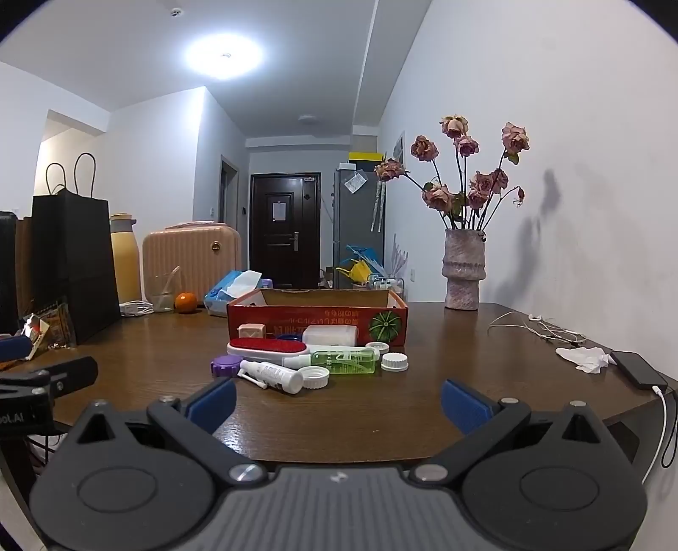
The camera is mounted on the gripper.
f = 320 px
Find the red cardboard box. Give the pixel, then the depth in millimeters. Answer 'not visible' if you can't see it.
x=318, y=316, 537 mm
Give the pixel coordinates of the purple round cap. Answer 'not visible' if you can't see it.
x=227, y=365
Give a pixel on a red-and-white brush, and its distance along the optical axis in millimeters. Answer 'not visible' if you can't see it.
x=267, y=348, 444 mm
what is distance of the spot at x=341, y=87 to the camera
2772 mm
